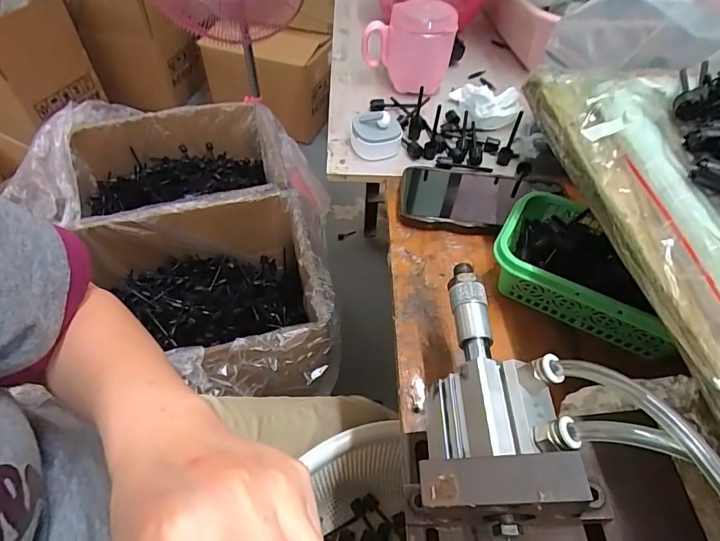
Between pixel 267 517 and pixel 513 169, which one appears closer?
pixel 267 517

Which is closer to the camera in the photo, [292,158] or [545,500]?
[545,500]

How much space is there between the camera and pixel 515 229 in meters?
0.351

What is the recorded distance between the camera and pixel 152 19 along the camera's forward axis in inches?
58.45

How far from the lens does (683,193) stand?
0.766ft

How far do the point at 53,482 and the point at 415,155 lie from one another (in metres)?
0.427

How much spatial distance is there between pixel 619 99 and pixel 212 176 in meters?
0.863

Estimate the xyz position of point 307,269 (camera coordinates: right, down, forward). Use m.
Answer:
(-0.087, -0.002, 0.714)

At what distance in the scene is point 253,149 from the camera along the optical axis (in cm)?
105.8

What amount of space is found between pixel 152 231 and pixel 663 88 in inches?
30.05

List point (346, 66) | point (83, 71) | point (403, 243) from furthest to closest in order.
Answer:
point (83, 71) > point (346, 66) > point (403, 243)

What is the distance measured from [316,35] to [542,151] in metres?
1.184

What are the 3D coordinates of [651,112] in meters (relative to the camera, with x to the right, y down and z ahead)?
(0.192, -0.104, 0.283)

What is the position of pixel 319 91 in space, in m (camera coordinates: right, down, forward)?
(-0.137, -0.611, 1.468)

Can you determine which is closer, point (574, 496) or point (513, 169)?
point (574, 496)

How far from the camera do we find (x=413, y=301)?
0.365 metres

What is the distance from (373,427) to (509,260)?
24.7 centimetres

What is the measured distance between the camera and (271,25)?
115.3 centimetres

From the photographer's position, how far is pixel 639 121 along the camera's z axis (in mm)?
275

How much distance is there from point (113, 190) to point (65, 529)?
88.2 centimetres

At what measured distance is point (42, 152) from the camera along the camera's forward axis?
0.809 meters

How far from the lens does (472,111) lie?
0.499 metres

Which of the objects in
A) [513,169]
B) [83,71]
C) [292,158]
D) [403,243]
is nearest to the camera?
[403,243]
